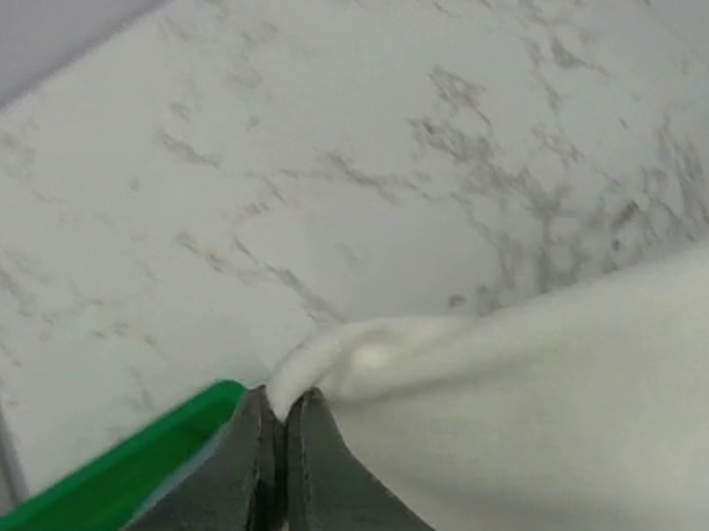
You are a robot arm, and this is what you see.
How far away does the surface at (324, 259) sit from the point where this was shot? Use centimeters. Number only. 56.7
quick check: the surface at (117, 436) or the surface at (110, 181) closer to cam? surface at (117, 436)
Next: depth of the surface at (133, 397) minus depth of the surface at (293, 508). Use centimeters. Number only. 46.9
what depth is the surface at (73, 193) at
Use centimeters. Number only. 64.1
How much is the distance from the surface at (324, 259) to the surface at (133, 397)? Use centimeters. Number only. 17.7
Estimate the distance from the camera to the surface at (100, 234). Use centimeters. Number only. 61.9
